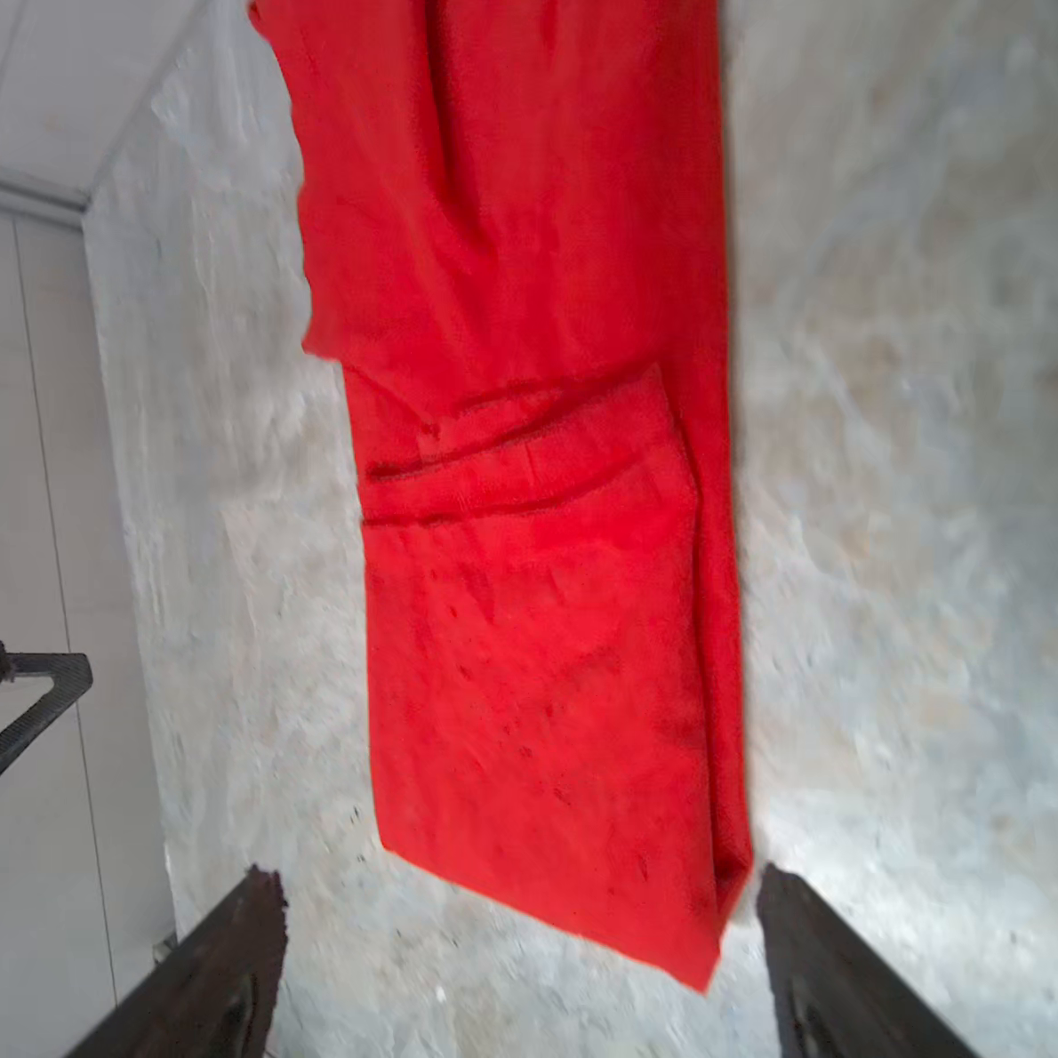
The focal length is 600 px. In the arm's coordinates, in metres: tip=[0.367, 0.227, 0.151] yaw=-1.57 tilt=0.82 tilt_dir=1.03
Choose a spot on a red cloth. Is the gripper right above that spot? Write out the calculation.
Red cloth: pixel (510, 126)
Where the gripper would land: (796, 696)
Error right in the image ≈ -0.109 m
Error up in the image ≈ 0.198 m
Image right, in the arm's axes = (cos(yaw), sin(yaw)) = (cos(-1.57), sin(-1.57)) = (0.001, -1.000)
Image up, in the arm's axes = (-sin(yaw), cos(yaw)) = (1.000, 0.001)
Move = error right × image right + error up × image up = -0.109 × (0.001, -1.000) + 0.198 × (1.000, 0.001) = (0.198, 0.109) m
New position = tip + move = (0.367, 0.227) + (0.198, 0.109) = (0.565, 0.336) m
Length of the move = √(0.198² + 0.109²) = 0.226 m
Lined up (within 0.02 m)? 0.226 ≥ 0.02, so no
